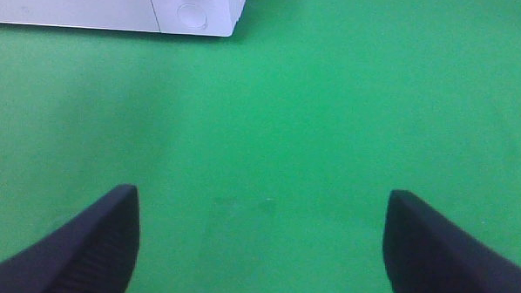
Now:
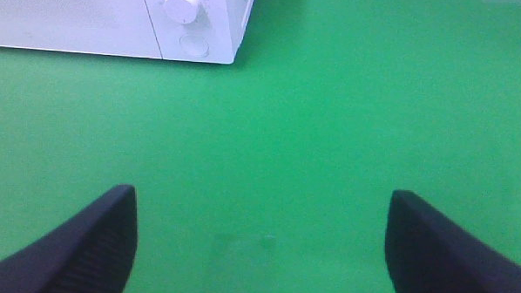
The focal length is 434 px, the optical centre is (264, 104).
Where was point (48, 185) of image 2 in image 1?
[44, 153]
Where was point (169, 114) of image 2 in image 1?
[167, 85]
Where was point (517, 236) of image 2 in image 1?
out of view
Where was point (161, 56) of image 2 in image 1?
[159, 29]
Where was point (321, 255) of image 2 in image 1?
[322, 217]
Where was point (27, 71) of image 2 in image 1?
[25, 47]
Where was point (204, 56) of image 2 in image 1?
[202, 28]
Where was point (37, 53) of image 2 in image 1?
[35, 29]
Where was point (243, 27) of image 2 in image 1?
[242, 1]
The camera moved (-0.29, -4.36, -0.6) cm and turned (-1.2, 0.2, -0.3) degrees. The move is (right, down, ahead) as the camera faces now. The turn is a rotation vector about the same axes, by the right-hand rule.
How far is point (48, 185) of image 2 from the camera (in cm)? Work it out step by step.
In image 1: (44, 153)
Lens distortion: small
With the camera's turn undone = (44, 153) rotated by (1.2, -0.2, 0.3) degrees = (42, 143)
Parallax in y = 143 − 185 = -42 px
Pixels from centre = 143 − 104 = 39 px
Depth = (focal length × move down − pixels from centre × move ahead) ÷ parallax = (434 × (-4.36) − 39 × (-0.6)) ÷ (-42) = (-1892.24 − (-23.4)) ÷ (-42) = -1868.84 ÷ (-42) = 44.5 cm
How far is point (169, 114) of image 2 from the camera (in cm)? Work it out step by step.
In image 1: (167, 85)
Lens distortion: small
With the camera's turn undone = (167, 85) rotated by (1.2, -0.2, 0.3) degrees = (165, 75)
Parallax in y = 75 − 114 = -39 px
Pixels from centre = 75 − 104 = -29 px
Depth = (focal length × move down − pixels from centre × move ahead) ÷ parallax = (434 × (-4.36) − (-29) × (-0.6)) ÷ (-39) = (-1892.24 − 17.4) ÷ (-39) = -1909.64 ÷ (-39) = 49.0 cm
